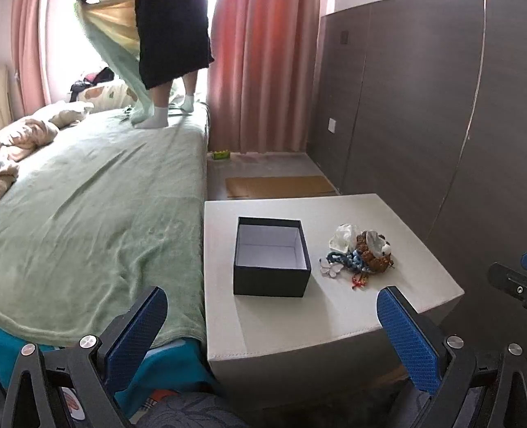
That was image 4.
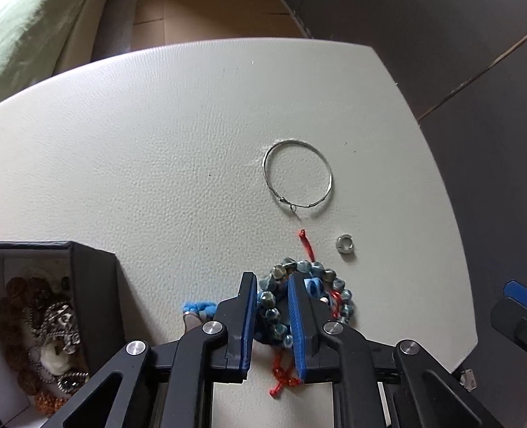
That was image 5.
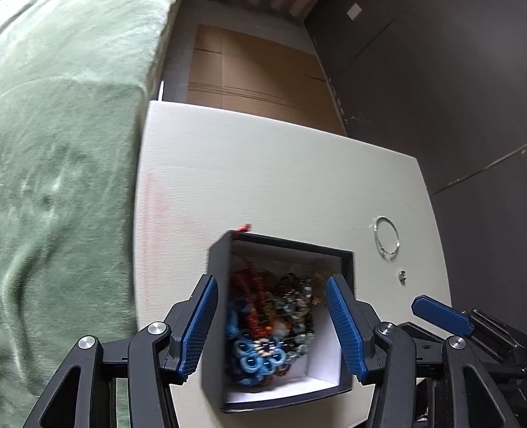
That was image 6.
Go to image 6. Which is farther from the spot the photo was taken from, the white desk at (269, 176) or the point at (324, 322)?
The white desk at (269, 176).
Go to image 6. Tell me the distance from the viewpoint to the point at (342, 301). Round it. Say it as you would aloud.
Four inches.
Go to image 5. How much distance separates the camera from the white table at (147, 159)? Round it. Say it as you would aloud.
Six inches.
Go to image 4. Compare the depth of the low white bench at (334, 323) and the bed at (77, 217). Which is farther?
The bed.
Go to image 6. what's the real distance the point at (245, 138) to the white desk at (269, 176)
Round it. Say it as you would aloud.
Two inches.
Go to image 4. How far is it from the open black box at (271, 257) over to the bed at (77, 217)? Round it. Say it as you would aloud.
Eighteen inches.
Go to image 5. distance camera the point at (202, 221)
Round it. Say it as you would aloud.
Six inches.
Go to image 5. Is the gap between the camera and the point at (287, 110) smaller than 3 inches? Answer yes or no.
No.
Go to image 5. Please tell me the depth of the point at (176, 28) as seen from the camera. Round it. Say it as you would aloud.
Twenty-eight inches.
